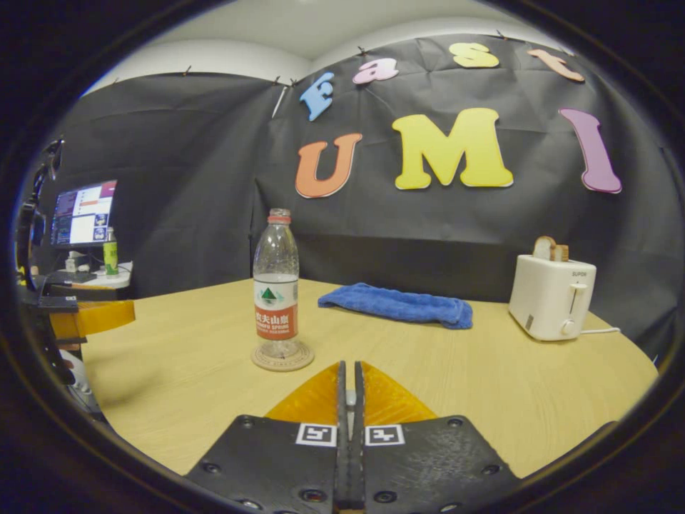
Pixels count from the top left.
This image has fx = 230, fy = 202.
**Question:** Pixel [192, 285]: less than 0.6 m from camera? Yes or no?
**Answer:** no

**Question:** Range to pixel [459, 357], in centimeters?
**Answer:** It's roughly 27.8 cm from the lens.

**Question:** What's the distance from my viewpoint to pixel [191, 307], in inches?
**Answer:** Estimated at 17.8 in.

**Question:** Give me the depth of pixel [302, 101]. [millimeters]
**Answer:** 922 mm from the camera.

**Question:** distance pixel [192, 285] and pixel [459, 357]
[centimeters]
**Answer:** About 100.0 cm.

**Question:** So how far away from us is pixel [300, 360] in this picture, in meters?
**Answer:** Approximately 0.274 m.

